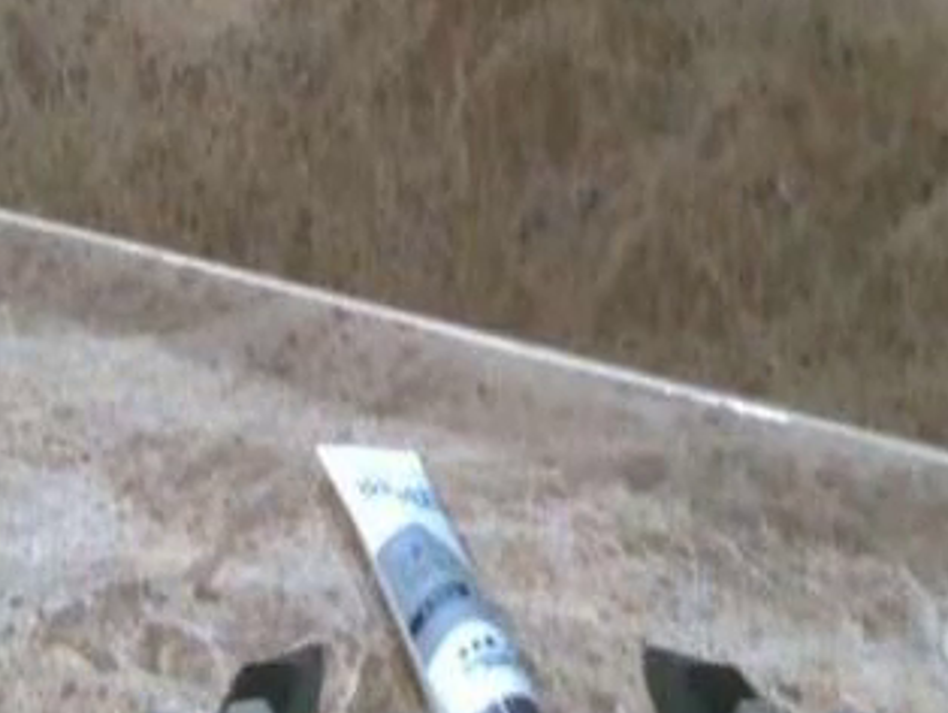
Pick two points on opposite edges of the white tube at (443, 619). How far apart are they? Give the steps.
Physical span ≈ 2.2 cm
Opposite edges: (405, 636), (491, 599)
Span in the image = √((491 - 405)² + (636 - 599)²) = 94 px
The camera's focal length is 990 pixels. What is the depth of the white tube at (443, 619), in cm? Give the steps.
Distance = focal length × physical span / span in the image = 990 × 2.2 / 94 = 23.2 cm
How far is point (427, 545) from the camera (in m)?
0.256
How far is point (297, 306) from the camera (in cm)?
37.3
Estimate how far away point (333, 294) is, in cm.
37.5
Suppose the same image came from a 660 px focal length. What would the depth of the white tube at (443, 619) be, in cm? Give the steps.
Distance = focal length × physical span / span in the image = 660 × 2.2 / 94 = 15.4 cm
